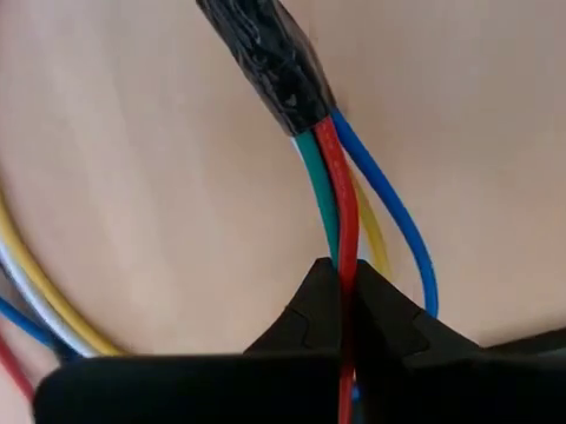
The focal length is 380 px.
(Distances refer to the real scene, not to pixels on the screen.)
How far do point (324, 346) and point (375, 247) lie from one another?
0.297ft

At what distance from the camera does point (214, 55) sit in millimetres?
126

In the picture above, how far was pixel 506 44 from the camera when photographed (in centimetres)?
11.7

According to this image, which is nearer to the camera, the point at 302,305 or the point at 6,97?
the point at 302,305

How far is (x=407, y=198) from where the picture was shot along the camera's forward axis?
14.1cm

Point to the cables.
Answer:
[337, 187]

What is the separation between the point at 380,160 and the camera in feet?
0.446

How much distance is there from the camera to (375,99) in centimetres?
12.7

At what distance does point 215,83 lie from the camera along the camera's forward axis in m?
0.130

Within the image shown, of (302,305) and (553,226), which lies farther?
(553,226)

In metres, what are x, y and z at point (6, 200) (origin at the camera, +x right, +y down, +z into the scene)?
(-0.106, -0.004, 0.154)

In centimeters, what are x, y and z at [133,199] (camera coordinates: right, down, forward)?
(-5.6, -0.5, 15.0)

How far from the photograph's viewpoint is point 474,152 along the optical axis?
0.433 ft

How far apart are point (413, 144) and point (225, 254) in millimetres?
84

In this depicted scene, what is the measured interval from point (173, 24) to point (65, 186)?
0.242ft

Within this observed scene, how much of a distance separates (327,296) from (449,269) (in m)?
0.093

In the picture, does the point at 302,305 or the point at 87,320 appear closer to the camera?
the point at 302,305

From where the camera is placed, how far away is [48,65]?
132 mm
